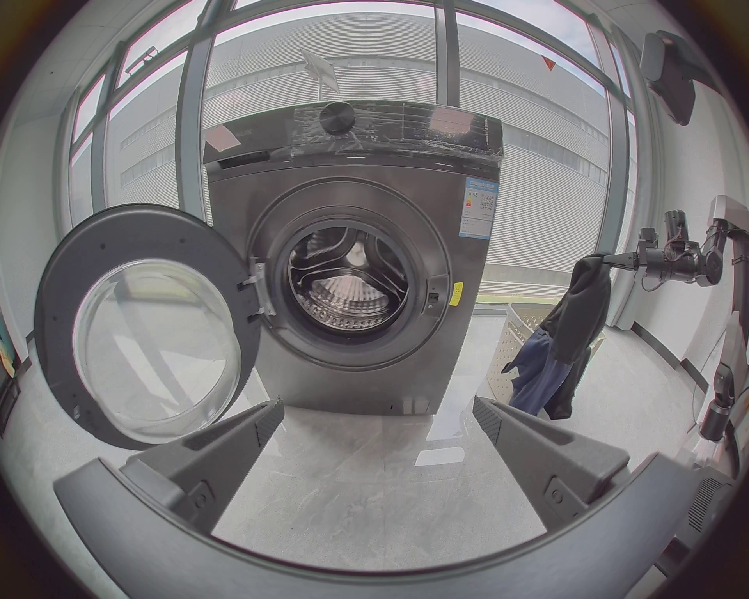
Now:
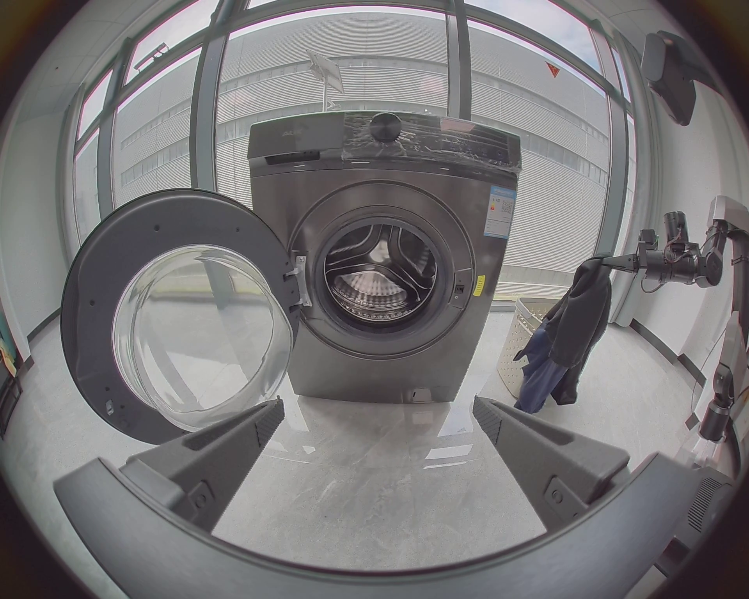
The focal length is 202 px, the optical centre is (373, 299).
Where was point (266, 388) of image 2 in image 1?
[218, 404]
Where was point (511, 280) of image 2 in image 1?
[509, 280]
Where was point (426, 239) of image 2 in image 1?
[391, 242]
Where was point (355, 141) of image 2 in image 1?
[304, 136]
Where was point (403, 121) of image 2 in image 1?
[358, 109]
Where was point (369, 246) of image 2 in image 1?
[345, 248]
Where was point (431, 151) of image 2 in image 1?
[390, 140]
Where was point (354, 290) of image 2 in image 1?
[333, 295]
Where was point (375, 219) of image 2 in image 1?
[333, 221]
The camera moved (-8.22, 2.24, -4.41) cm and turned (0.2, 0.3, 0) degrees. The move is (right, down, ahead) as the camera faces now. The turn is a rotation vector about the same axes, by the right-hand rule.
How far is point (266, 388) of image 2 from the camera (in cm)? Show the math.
Match in image 1: (218, 404)
Lens distortion: too large to triangulate
Depth ~ 33.4 cm
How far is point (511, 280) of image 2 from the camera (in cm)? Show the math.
Match in image 1: (509, 280)
Lens distortion: too large to triangulate
Depth ~ 131.7 cm
